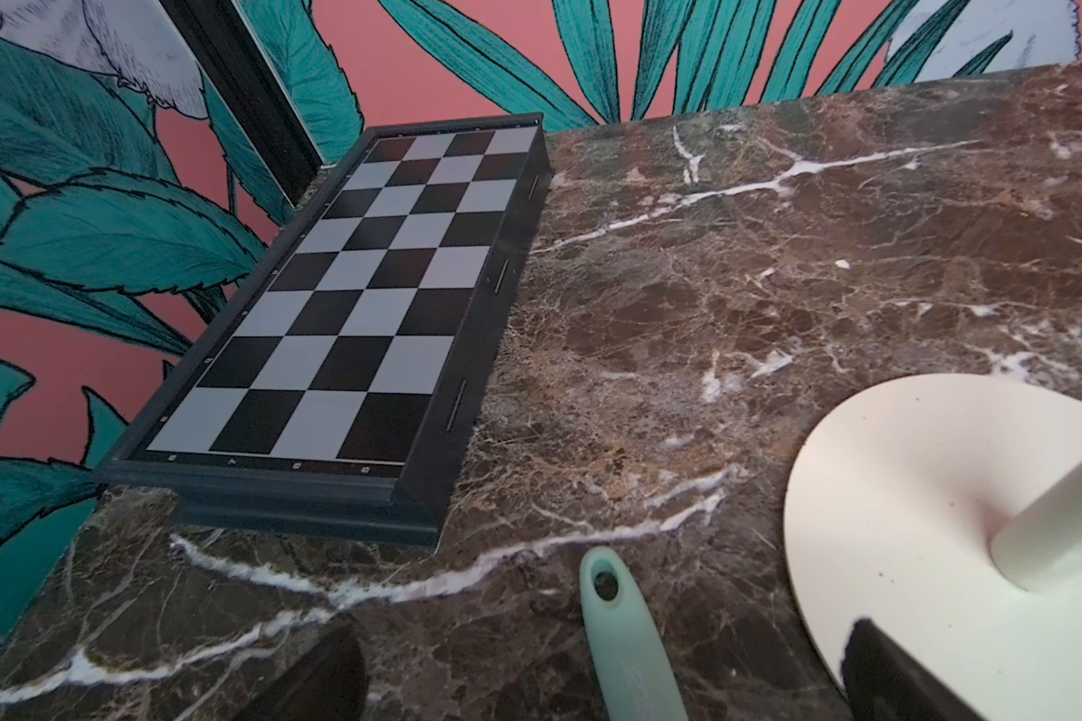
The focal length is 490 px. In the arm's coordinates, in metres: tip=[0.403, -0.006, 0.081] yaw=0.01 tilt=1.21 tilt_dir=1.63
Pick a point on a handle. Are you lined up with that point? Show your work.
Handle: at (648, 719)
Going straight down, the gripper lands at: (629, 710)
Error right in the image ≈ 0.005 m
Error up in the image ≈ -0.002 m
Image right, in the arm's axes = (cos(yaw), sin(yaw)) = (cos(0.01), sin(0.01)) = (1.000, 0.010)
Image up, in the arm's axes = (-sin(yaw), cos(yaw)) = (-0.010, 1.000)
Move = error right · image right + error up · image up = 0.005 · (1.000, 0.010) + (-0.002) · (-0.010, 1.000) = (0.005, -0.002) m
New position = tip + move = (0.403, -0.006) + (0.005, -0.002) = (0.408, -0.008) m
Distance to move = √(0.005² + (-0.002)²) = 0.005 m
Lined up (within 0.02 m)? 0.005 < 0.02, so yes
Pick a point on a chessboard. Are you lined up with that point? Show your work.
Chessboard: at (326, 386)
Going straight down, the gripper lands at: (629, 710)
Error right in the image ≈ -0.113 m
Error up in the image ≈ 0.101 m
Image right, in the arm's axes = (cos(yaw), sin(yaw)) = (cos(0.01), sin(0.01)) = (1.000, 0.010)
Image up, in the arm's axes = (-sin(yaw), cos(yaw)) = (-0.010, 1.000)
Move = error right · image right + error up · image up = -0.113 · (1.000, 0.010) + 0.101 · (-0.010, 1.000) = (-0.114, 0.100) m
New position = tip + move = (0.403, -0.006) + (-0.114, 0.100) = (0.289, 0.094) m
Distance to move = √((-0.114)² + 0.100²) = 0.152 m
Lined up (within 0.02 m)? 0.152 ≥ 0.02, so no
